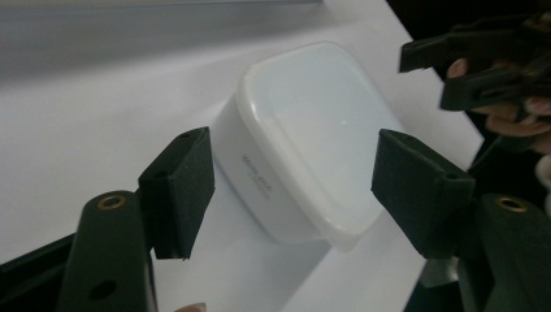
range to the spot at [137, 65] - 7.4 inches
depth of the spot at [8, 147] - 5.3 inches
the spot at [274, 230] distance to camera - 7.1 inches
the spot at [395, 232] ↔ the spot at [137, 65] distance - 10.3 inches
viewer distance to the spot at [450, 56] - 9.6 inches
